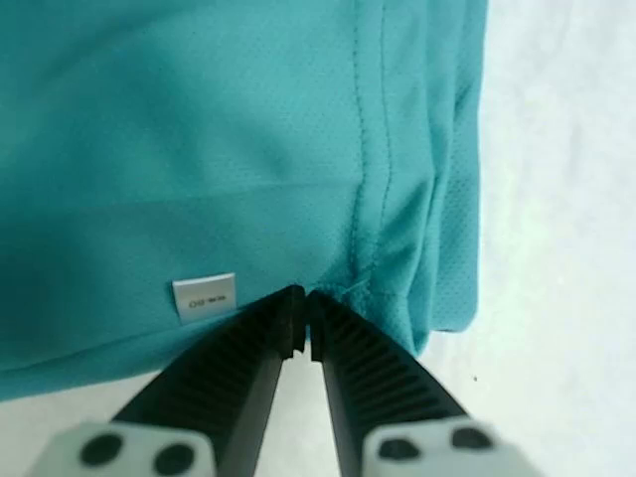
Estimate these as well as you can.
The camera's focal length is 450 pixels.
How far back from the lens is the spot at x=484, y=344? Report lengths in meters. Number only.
0.133

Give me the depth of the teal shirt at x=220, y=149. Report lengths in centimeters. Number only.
11.1

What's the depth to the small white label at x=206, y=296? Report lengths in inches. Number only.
4.9

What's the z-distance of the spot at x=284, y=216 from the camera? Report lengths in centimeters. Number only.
11.7

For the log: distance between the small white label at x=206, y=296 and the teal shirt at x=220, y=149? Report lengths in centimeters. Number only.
4.1

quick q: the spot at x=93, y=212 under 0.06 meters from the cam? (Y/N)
N

